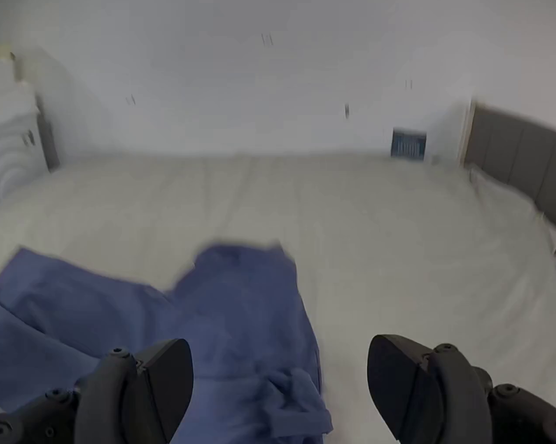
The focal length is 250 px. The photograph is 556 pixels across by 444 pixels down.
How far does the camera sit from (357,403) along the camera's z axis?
20.2 centimetres

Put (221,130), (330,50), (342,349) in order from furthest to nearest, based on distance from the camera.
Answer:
1. (221,130)
2. (330,50)
3. (342,349)

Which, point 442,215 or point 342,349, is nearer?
point 342,349

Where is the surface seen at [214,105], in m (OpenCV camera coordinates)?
(-0.274, -0.499, 0.977)

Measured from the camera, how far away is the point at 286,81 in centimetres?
92.2

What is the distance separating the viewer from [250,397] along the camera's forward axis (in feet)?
0.65

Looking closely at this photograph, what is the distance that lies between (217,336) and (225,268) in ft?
0.35

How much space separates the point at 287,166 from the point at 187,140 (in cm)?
53.5

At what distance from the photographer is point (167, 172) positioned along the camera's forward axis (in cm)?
77.8

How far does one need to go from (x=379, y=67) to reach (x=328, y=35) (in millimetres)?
254

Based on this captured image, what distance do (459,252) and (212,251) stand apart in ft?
1.50

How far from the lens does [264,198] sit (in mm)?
593

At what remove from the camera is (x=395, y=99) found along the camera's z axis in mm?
923

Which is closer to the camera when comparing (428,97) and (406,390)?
(406,390)

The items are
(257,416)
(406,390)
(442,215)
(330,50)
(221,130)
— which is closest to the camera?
(406,390)

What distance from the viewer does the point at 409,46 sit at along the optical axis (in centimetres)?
79.6

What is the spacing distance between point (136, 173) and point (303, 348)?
0.81m

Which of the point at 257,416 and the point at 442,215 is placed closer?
the point at 257,416

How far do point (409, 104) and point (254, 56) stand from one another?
69.7cm

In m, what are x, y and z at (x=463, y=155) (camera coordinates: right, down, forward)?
(0.859, -0.314, 0.920)

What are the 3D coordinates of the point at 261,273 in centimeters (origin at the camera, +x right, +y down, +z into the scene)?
(-2.3, 7.1, 33.8)

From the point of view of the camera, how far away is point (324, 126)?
1.01m

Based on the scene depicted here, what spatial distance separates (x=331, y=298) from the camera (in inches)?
12.94
